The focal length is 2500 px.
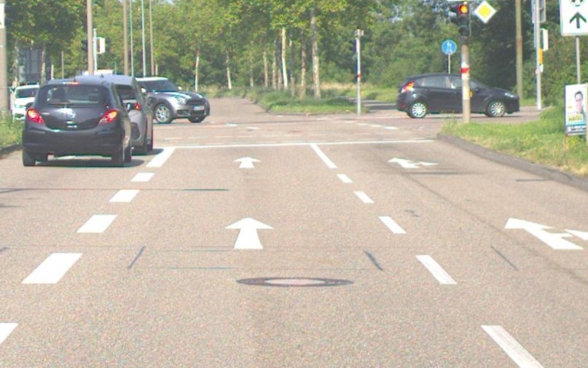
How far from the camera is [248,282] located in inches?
723

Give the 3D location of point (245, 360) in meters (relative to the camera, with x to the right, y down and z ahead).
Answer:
(-0.25, 0.93, 13.27)

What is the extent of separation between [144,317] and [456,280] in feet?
12.1

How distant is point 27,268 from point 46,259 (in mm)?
893

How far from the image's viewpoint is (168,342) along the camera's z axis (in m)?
14.1

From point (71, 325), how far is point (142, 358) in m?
1.95

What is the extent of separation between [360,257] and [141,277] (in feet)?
8.71

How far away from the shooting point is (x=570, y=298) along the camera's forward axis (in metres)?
17.1

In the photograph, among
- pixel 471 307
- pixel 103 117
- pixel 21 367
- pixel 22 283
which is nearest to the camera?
pixel 21 367

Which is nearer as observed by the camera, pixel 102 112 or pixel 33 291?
pixel 33 291

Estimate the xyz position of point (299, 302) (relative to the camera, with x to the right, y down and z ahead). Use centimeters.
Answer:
(3, 78, 1667)

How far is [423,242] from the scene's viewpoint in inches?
895

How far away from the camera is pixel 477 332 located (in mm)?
14905

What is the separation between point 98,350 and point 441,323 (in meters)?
2.60

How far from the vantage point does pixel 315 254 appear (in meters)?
21.1

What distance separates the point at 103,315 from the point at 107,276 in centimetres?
296

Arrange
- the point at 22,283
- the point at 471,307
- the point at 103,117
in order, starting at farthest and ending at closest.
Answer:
1. the point at 103,117
2. the point at 22,283
3. the point at 471,307

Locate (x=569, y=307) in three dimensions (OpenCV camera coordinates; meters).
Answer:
(1.80, 0.80, 16.47)

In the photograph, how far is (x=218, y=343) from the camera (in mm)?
14113

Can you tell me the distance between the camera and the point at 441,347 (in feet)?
46.1

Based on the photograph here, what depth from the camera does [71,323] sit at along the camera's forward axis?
15111mm

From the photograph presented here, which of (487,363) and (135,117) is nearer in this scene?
(487,363)

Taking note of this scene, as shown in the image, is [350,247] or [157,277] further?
[350,247]
